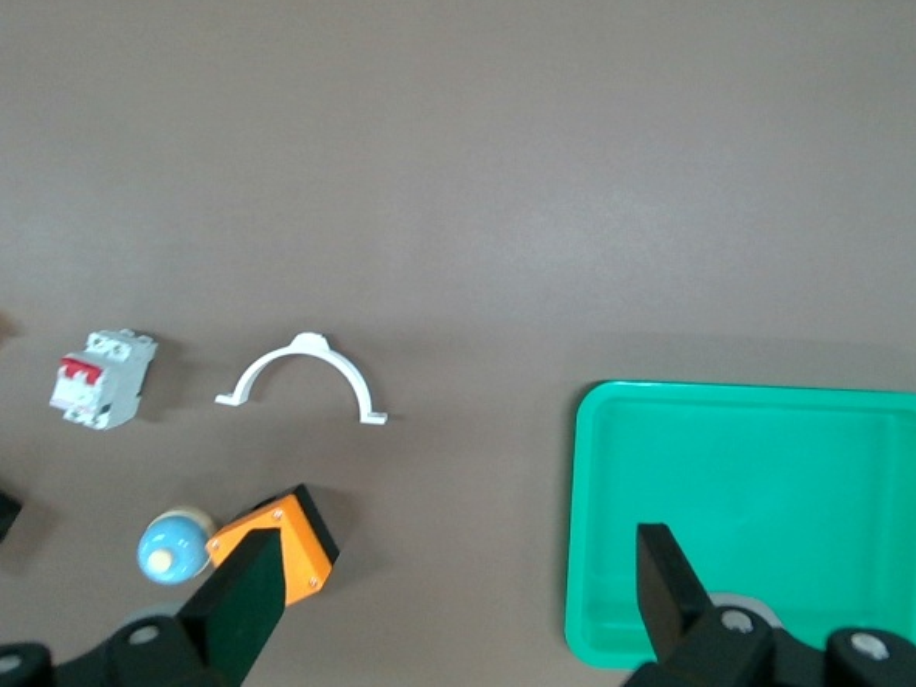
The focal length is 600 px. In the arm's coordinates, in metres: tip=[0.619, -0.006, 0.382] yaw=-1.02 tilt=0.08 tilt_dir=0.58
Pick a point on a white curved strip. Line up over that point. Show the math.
White curved strip: pixel (307, 345)
Where the gripper would land: (485, 365)
Offset right in the picture ≈ -0.158 m
Offset up in the picture ≈ 0.022 m
Picture right, in the arm's axes = (cos(yaw), sin(yaw)) = (cos(-1.02), sin(-1.02)) = (0.523, -0.852)
Picture up, in the arm's axes = (-sin(yaw), cos(yaw)) = (0.852, 0.523)
Move = offset right * picture right + offset up * picture up = -0.158 * (0.523, -0.852) + 0.022 * (0.852, 0.523) = (-0.064, 0.146) m
Goal = tip + move = (0.619, -0.006) + (-0.064, 0.146) = (0.555, 0.140) m
Length of the move = sqrt((-0.064)^2 + 0.146^2) = 0.159 m
Lined up already (within 0.02 m)? 0.159 >= 0.02, so no
